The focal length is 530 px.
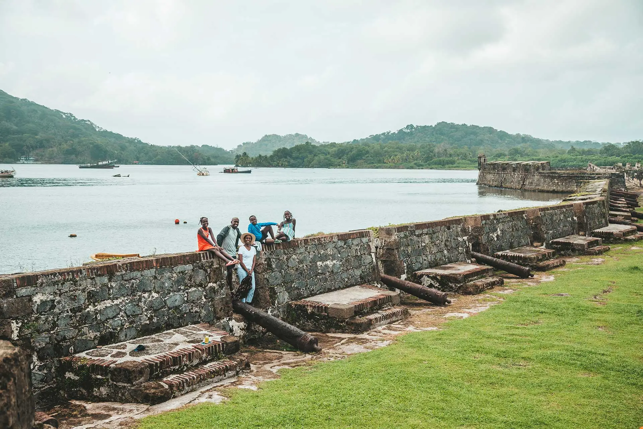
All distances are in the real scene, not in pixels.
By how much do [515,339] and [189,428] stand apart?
15.1ft

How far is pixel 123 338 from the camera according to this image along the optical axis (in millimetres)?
6914

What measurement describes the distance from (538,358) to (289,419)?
10.8 feet

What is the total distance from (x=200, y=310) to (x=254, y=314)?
810 millimetres

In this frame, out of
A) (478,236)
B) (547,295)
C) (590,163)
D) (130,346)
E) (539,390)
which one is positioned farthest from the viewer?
(590,163)

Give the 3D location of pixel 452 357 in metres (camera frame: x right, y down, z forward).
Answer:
(1.64, 1.79, 6.62)

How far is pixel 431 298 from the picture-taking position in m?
10.4

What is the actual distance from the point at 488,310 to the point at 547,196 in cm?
6180

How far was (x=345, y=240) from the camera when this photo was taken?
10.5 metres

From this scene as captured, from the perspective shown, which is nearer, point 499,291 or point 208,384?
point 208,384

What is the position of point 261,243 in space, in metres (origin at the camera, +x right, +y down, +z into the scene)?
(-1.00, 0.49, 8.88)

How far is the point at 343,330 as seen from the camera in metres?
8.54

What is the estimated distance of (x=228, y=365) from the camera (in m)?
6.44

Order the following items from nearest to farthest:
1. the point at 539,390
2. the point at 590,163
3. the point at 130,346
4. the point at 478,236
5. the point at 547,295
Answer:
the point at 539,390
the point at 130,346
the point at 547,295
the point at 478,236
the point at 590,163

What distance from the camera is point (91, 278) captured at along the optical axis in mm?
6633

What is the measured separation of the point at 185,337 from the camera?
23.0 feet

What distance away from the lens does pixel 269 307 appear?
28.8 feet

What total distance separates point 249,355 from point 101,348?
81.1 inches

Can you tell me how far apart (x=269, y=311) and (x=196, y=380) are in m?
2.81

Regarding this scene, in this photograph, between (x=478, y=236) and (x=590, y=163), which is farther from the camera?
(x=590, y=163)

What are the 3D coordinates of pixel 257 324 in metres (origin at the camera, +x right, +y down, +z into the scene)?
(-1.03, 1.78, 8.51)

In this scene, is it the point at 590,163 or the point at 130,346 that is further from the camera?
the point at 590,163

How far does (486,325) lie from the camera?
830 cm
